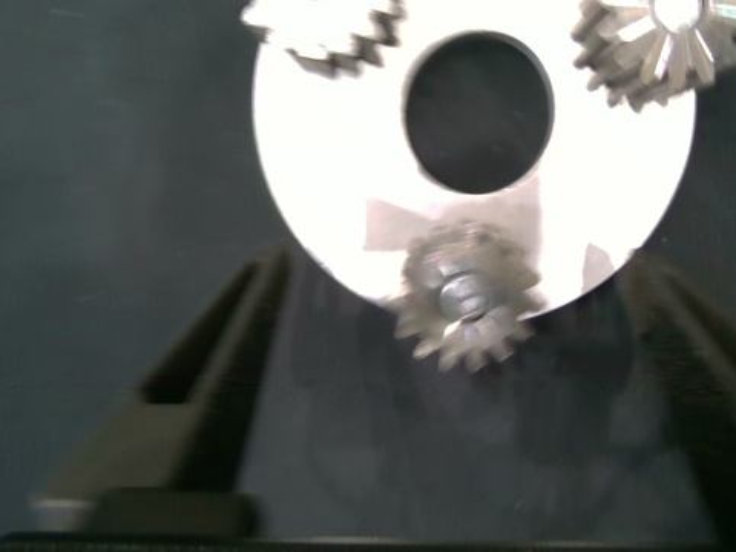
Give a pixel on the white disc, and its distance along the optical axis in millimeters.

(324, 169), 161 mm

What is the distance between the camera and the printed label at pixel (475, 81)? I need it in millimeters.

not in frame

